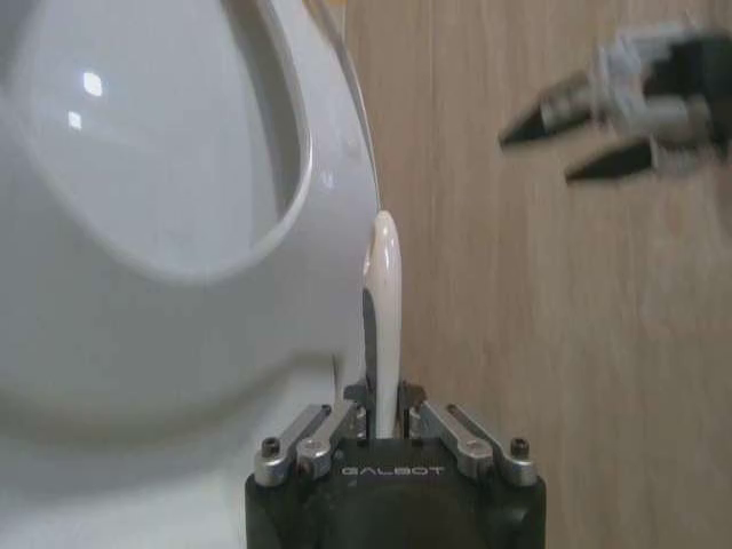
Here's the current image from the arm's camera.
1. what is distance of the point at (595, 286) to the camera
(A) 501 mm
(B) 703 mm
A
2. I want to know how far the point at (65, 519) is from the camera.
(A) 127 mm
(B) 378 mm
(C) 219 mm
C
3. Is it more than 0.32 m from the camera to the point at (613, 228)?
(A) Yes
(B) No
A
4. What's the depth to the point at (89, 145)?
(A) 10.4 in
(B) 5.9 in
A
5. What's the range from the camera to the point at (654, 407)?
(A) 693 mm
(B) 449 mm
B
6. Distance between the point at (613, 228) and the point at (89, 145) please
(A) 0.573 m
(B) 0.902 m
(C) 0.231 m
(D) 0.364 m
A
